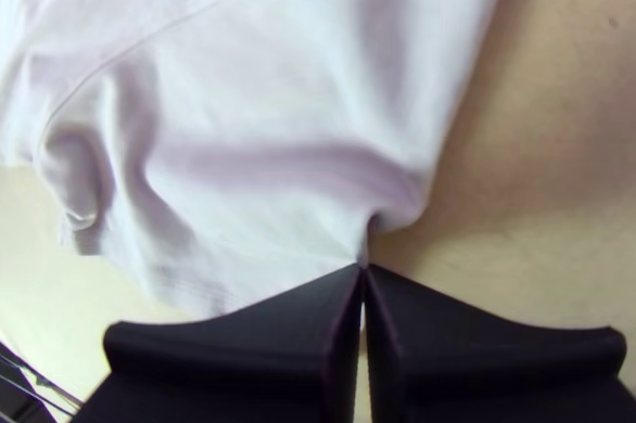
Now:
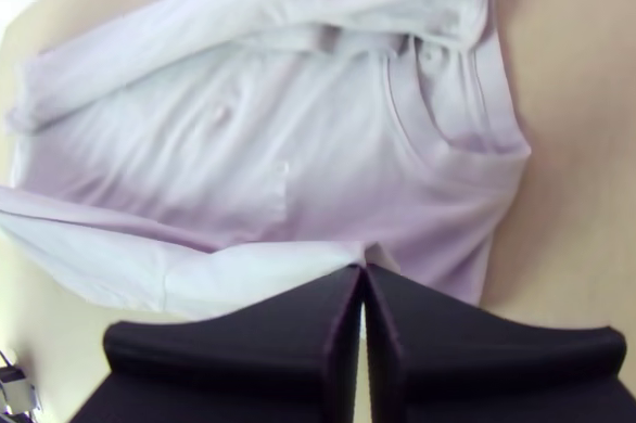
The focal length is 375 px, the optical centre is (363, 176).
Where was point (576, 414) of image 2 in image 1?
on the gripper
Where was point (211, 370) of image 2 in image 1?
on the gripper
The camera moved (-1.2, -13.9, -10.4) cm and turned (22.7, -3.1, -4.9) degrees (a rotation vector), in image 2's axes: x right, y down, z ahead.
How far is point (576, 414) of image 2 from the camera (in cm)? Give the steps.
Same point in image 1: it moves with the camera, so can't triangulate
Depth ≈ 3.2 cm
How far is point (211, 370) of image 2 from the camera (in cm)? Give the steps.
Same point in image 1: it moves with the camera, so can't triangulate
Depth ≈ 3.7 cm
